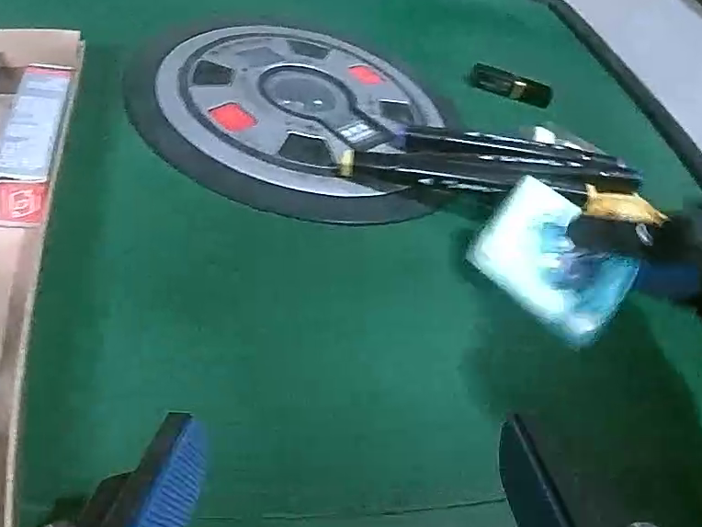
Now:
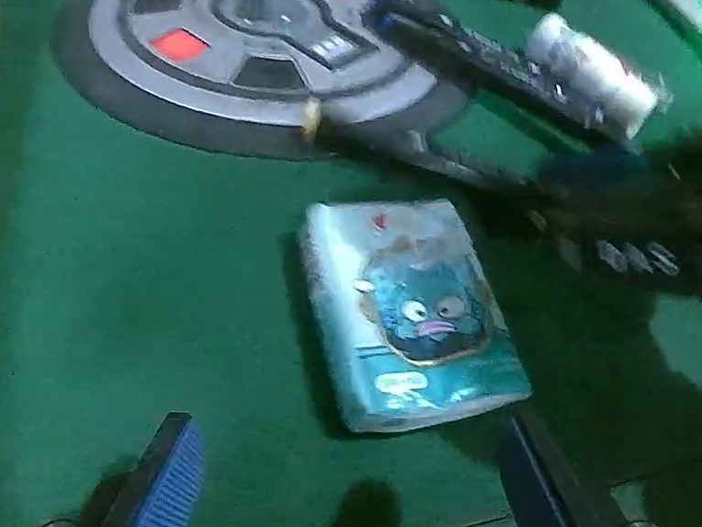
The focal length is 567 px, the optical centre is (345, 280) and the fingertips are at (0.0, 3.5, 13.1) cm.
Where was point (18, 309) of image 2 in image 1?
[100, 316]
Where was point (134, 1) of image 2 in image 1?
[193, 72]
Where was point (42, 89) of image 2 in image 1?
[116, 138]
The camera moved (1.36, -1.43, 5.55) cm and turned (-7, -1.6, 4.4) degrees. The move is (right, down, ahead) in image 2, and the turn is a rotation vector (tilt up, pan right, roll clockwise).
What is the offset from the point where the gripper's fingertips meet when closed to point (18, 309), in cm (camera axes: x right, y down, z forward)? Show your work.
Match in image 1: (100, 316)
Lens distortion: too large to triangulate
Estimated depth ≈ 15.8 cm
Right of the camera ≈ -10.4 cm
Down from the camera ≈ 0.9 cm
Offset = (right, down, depth) − fingertips = (-10.4, 0.9, 15.8) − (0.0, 3.5, 13.1) = (-10.4, -2.6, 2.7) cm
Would closing now pinch that exact spot? no
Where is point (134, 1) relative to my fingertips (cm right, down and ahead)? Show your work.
Match in image 1: (193, 72)
Lens distortion: too large to triangulate
Estimated depth ≈ 26.5 cm
Right of the camera ≈ -11.5 cm
Down from the camera ≈ -15.1 cm
Offset = (right, down, depth) − fingertips = (-11.5, -15.1, 26.5) − (0.0, 3.5, 13.1) = (-11.5, -18.6, 13.4) cm
Would closing now pinch that exact spot? no
